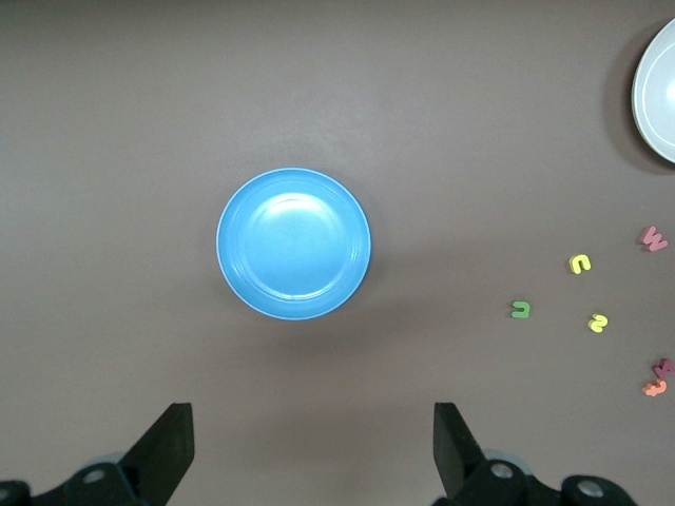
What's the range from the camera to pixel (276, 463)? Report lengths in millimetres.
600 millimetres
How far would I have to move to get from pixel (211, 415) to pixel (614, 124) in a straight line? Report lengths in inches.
26.8 inches
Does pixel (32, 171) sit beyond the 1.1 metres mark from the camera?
No
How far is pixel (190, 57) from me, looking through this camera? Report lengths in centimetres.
50.9 centimetres
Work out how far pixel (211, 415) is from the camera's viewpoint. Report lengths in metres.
0.585 metres
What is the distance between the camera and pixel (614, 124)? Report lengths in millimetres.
534 millimetres
